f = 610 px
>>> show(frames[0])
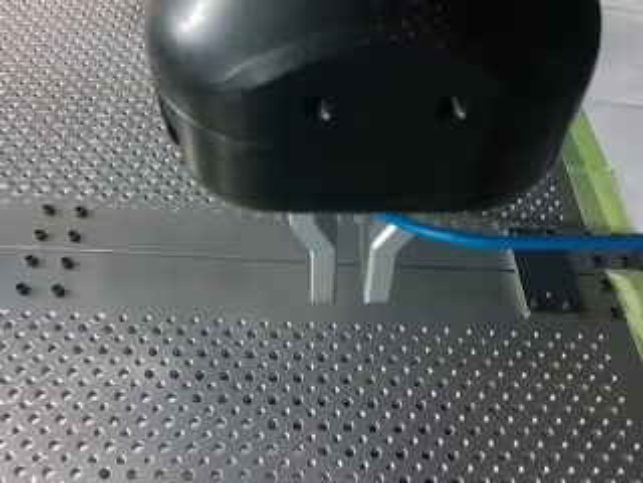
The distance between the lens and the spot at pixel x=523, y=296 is 568 mm.
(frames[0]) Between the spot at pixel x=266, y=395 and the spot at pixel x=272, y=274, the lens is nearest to the spot at pixel x=266, y=395.
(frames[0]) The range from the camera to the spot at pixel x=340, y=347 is 518 mm.
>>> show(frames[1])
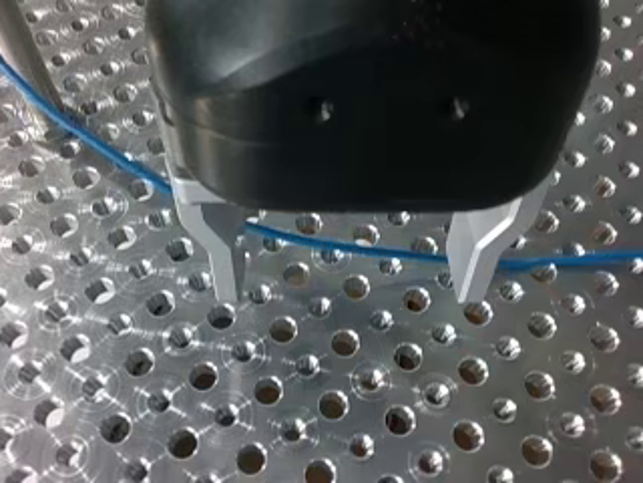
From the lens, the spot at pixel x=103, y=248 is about 202 mm away.
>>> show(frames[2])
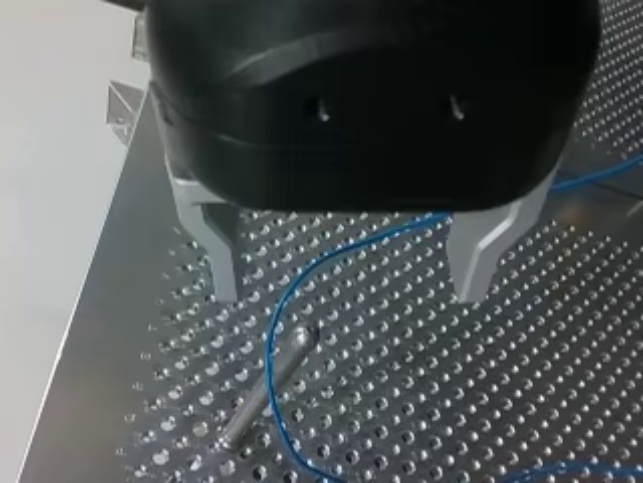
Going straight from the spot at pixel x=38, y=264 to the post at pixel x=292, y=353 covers 229 mm.
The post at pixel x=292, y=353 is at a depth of 254 mm.
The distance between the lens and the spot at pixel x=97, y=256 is 410 mm.
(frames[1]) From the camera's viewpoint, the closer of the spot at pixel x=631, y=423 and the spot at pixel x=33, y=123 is the spot at pixel x=631, y=423.
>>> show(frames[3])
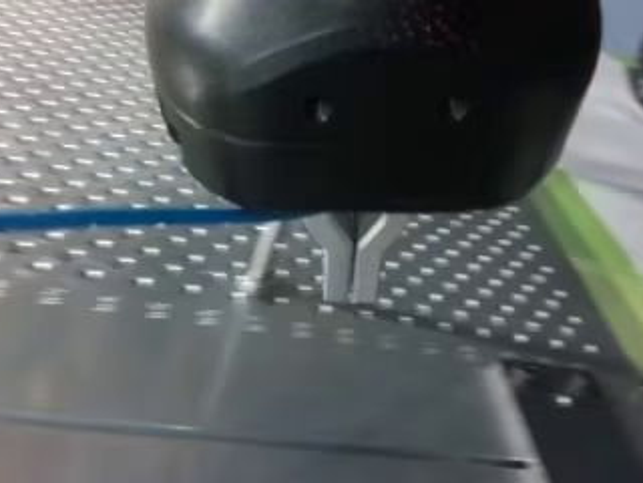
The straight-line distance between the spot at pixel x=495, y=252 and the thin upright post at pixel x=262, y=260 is 159 mm.
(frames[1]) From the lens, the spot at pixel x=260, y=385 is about 185 mm away.
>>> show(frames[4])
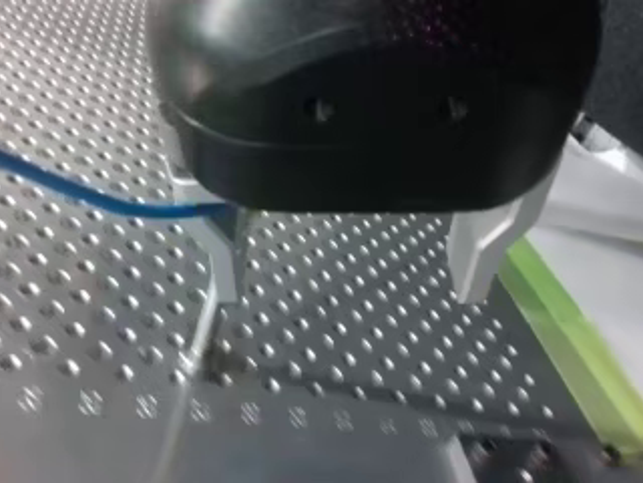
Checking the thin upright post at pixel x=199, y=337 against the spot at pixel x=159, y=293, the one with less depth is the thin upright post at pixel x=199, y=337.
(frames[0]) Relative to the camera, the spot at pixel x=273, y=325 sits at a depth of 526 mm.
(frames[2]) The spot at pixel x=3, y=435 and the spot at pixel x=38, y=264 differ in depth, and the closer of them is the spot at pixel x=3, y=435.
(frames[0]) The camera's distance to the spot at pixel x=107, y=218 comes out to 579 mm.
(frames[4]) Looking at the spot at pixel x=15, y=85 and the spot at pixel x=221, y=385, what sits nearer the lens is the spot at pixel x=221, y=385.
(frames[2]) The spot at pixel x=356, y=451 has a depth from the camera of 397 mm.
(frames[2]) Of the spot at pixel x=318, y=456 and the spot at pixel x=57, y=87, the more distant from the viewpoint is the spot at pixel x=57, y=87.
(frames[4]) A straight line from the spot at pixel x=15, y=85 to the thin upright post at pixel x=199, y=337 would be 245 mm long.
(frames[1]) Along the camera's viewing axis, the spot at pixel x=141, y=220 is 208 mm out.
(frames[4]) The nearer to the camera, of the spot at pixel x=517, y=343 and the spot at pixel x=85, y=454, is the spot at pixel x=85, y=454.
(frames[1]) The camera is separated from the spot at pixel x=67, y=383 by 180 mm.
